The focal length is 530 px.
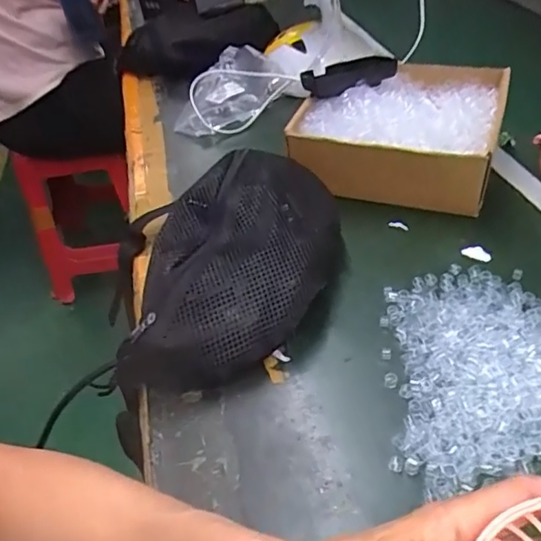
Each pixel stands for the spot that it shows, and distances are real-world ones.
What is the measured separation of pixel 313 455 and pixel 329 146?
314mm

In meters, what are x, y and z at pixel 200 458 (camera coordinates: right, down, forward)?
(-0.048, 0.130, 0.367)

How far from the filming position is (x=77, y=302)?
1452 millimetres

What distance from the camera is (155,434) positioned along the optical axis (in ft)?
1.254

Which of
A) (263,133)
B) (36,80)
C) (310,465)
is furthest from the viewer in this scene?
(36,80)

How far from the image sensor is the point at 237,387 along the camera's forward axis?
40.7 centimetres

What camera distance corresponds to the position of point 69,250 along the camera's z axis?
4.519 ft

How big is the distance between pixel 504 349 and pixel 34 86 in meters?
1.193

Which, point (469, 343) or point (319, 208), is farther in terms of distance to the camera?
point (319, 208)

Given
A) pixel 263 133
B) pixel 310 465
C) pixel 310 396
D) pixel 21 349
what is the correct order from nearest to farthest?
pixel 310 465, pixel 310 396, pixel 263 133, pixel 21 349

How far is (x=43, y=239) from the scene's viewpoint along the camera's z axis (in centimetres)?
135.3

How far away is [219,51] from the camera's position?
0.819 metres

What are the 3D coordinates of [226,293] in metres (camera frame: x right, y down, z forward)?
(-0.033, 0.017, 0.403)

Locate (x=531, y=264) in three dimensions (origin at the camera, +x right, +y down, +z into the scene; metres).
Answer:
(0.230, -0.005, 0.469)

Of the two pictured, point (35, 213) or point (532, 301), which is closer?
point (532, 301)

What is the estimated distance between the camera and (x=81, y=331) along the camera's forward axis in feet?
4.934

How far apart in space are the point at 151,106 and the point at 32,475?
1.977 feet

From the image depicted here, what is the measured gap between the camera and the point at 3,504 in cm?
29.5

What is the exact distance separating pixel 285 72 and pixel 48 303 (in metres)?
1.041

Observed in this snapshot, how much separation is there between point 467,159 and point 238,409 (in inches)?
12.32

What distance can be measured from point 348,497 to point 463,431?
0.284 ft

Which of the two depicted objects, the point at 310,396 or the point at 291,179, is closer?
the point at 310,396

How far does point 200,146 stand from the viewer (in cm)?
70.1
